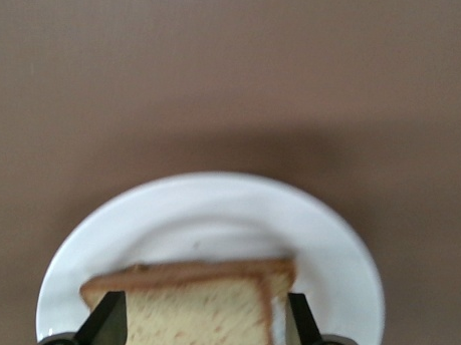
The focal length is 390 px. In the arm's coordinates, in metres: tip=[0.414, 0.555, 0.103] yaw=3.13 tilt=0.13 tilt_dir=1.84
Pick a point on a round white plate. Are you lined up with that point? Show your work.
Round white plate: at (212, 214)
Going straight down, the gripper lands at: (211, 225)
Gap right in the picture: about 0.001 m
Gap up in the picture: about 0.010 m
Picture right, in the arm's axes = (cos(yaw), sin(yaw)) = (cos(3.13), sin(3.13)) = (-1.000, 0.012)
Picture up, in the arm's axes = (-sin(yaw), cos(yaw)) = (-0.012, -1.000)
Move = gap right * picture right + gap up * picture up = 0.001 * (-1.000, 0.012) + 0.010 * (-0.012, -1.000) = (-0.001, -0.010) m
New position = tip + move = (0.414, 0.555) + (-0.001, -0.010) = (0.413, 0.545) m
Length of the move = sqrt((-0.001)^2 + (-0.010)^2) = 0.010 m
Lined up (within 0.02 m)? 0.010 < 0.02, so yes
